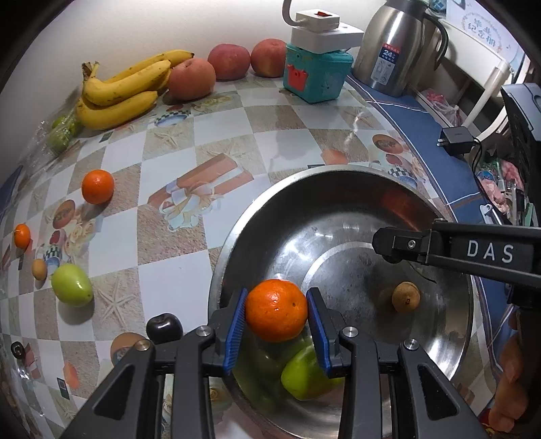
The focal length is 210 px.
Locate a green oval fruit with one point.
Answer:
(306, 378)

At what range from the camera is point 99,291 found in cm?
13.7

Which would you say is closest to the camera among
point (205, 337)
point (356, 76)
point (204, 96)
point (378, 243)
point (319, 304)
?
point (205, 337)

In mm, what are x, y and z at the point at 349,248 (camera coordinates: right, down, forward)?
(65, 10, 172)

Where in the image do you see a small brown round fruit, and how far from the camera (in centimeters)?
(406, 297), 13.6 centimeters

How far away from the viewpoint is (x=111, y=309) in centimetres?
13.3

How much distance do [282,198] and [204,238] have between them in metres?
0.072

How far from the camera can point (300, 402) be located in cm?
11.7

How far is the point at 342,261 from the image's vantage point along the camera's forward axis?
0.167 m

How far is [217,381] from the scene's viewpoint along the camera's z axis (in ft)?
0.403

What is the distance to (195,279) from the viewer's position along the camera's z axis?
0.499 ft

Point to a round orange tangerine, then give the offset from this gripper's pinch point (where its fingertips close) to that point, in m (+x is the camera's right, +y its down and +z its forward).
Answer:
(276, 310), offset (0.002, 0.003, -0.027)

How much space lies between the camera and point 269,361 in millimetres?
130

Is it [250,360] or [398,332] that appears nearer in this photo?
[250,360]

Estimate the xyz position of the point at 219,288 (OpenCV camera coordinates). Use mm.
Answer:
(-33, 31, 120)

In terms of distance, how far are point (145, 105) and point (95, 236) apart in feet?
0.661

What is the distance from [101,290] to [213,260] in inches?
4.59

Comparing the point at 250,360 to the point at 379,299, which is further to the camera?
the point at 379,299

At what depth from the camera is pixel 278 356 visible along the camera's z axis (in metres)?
0.134

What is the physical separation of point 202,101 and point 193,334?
297 mm
